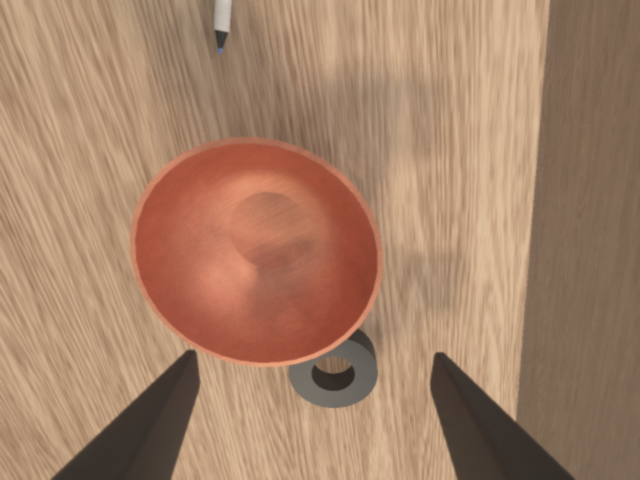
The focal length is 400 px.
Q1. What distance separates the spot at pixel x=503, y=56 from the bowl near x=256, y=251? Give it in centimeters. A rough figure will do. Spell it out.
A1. nineteen centimetres

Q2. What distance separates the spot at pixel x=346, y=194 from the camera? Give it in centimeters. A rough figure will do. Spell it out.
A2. twenty-two centimetres

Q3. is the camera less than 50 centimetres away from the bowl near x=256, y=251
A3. yes

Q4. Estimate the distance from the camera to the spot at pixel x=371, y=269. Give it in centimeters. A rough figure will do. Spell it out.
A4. twenty-three centimetres

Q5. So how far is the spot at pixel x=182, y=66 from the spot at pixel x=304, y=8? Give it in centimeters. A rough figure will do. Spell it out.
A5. eight centimetres

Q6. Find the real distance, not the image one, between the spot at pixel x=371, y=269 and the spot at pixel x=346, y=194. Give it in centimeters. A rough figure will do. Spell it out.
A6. four centimetres

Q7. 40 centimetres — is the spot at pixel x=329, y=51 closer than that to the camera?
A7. yes

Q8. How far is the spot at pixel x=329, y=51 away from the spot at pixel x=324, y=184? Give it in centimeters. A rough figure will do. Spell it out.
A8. seven centimetres

